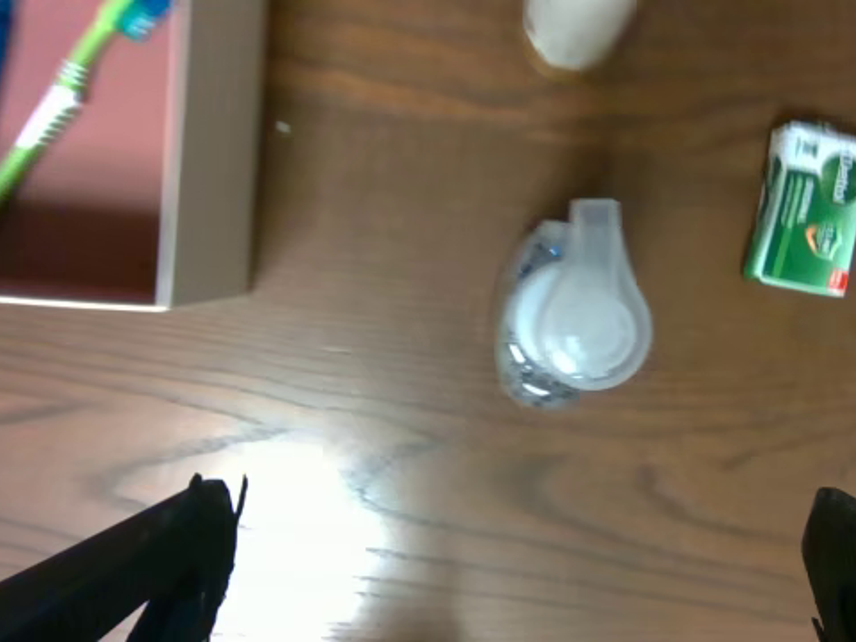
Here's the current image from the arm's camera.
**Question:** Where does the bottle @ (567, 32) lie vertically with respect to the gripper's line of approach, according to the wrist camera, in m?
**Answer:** 0.080 metres up

